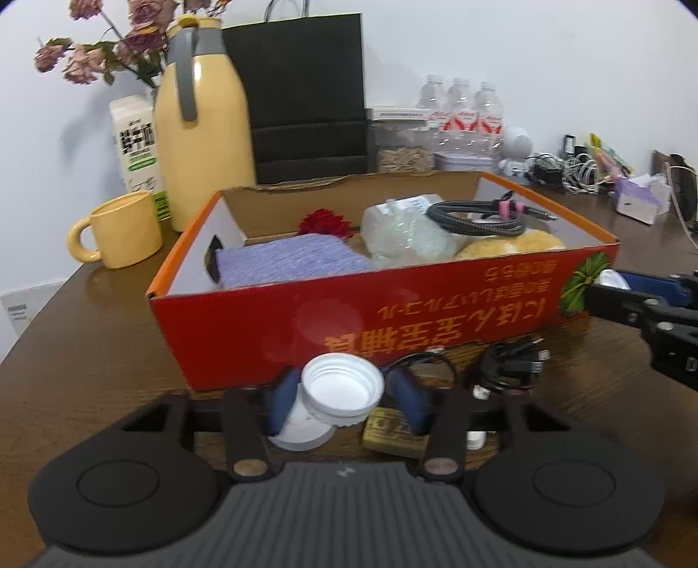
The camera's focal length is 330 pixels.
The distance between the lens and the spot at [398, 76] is 22 inches.
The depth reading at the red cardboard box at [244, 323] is 6 inches.
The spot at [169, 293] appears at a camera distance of 6 inches.
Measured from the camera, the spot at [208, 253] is 10 inches away.
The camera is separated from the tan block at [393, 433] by 6 inches.
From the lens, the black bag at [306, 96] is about 19 inches away.
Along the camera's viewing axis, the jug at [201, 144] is 14 inches out.
